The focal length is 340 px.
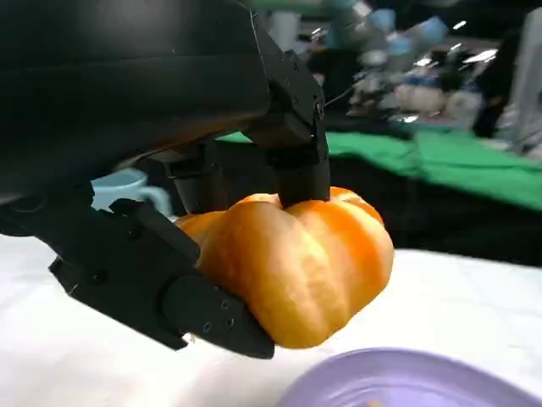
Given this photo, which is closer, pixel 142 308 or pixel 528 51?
pixel 142 308

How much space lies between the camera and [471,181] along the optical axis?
0.613 metres

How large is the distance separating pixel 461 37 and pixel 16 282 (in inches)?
135.45

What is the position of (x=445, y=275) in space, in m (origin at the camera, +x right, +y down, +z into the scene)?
(0.216, 0.091, 0.423)

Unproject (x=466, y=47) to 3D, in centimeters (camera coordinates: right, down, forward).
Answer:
(162.5, -135.0, 281.1)

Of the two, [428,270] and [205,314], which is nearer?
[205,314]

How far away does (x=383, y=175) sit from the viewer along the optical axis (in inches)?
25.18

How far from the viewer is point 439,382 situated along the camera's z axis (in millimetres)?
227

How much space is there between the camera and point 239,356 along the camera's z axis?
253 mm

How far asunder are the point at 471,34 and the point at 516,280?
3.119 m

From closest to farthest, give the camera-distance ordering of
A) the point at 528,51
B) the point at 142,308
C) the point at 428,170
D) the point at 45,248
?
1. the point at 142,308
2. the point at 45,248
3. the point at 428,170
4. the point at 528,51

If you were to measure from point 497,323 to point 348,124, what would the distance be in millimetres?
629

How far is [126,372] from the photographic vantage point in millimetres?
225

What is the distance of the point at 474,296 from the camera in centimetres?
38.2

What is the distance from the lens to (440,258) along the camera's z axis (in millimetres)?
474

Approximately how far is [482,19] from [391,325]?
3.380m

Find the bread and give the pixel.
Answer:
[296,263]

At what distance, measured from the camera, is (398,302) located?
0.352m
